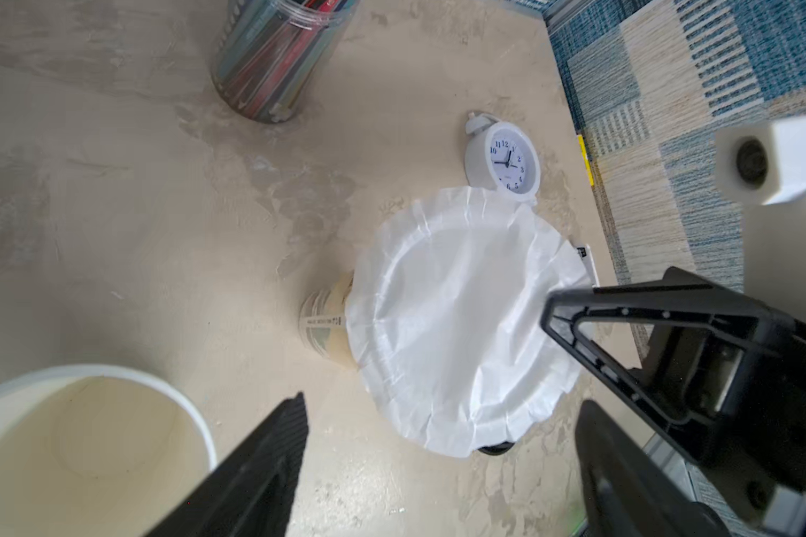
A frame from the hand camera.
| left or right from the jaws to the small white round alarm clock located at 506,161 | Right. |
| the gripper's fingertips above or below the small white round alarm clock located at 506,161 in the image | Below. |
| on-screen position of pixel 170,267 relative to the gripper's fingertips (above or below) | Above. |
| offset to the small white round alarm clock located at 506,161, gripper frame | Right 8.8 cm, down 7.0 cm, forward 40.8 cm. |
